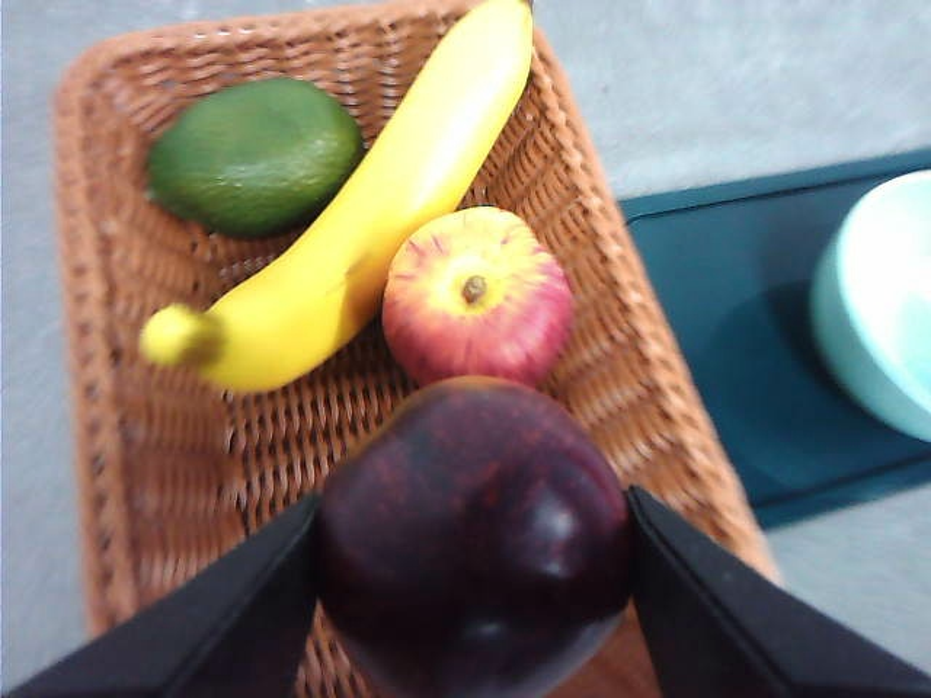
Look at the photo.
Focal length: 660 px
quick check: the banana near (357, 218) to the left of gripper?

yep

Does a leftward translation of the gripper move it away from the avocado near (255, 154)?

nope

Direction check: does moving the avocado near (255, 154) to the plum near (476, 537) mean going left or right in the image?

right

